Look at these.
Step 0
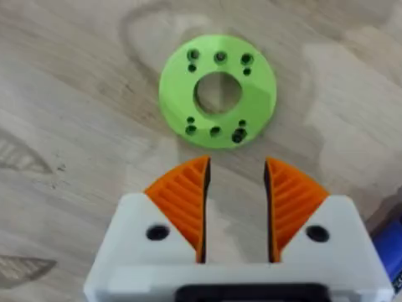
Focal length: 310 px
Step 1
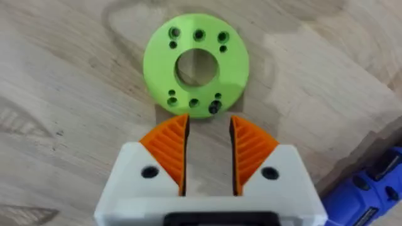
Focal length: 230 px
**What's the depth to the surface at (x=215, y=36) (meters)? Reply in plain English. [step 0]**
The surface at (x=215, y=36) lies at roughly 0.206 m from the camera.

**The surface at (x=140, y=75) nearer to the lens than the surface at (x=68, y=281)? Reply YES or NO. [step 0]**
YES.

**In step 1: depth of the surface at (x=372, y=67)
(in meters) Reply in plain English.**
The picture puts the surface at (x=372, y=67) at a depth of 0.211 m.

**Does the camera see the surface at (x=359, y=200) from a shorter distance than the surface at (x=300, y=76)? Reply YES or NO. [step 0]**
NO.

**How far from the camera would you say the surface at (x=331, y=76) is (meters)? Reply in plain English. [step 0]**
From where the picture was taken, the surface at (x=331, y=76) is about 0.231 m away.

